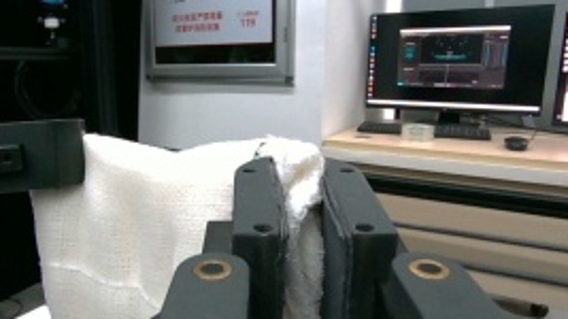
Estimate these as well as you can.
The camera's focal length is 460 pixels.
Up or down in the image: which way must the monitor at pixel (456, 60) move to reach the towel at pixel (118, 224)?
down
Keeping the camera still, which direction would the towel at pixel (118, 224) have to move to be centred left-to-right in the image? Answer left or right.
right
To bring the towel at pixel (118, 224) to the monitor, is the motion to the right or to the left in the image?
right
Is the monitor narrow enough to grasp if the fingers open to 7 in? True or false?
false
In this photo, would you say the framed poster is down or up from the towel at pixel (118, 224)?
up
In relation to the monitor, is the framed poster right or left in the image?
left
